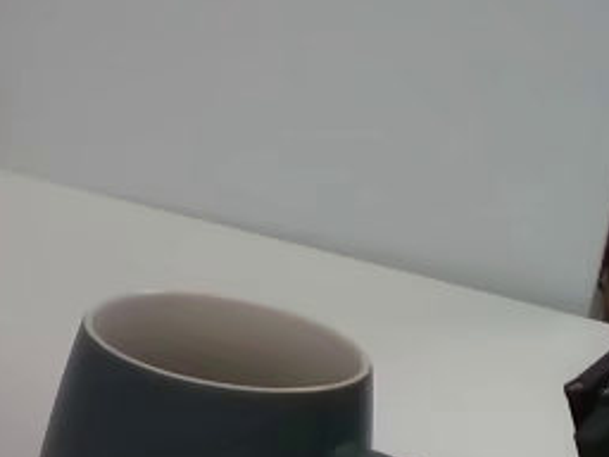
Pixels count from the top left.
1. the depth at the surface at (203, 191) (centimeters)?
91.4
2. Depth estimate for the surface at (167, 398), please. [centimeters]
37.2
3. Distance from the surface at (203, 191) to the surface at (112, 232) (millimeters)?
83
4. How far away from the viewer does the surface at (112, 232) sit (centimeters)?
85.2
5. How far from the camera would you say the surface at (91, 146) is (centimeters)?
93.1
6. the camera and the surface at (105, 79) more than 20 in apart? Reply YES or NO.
YES
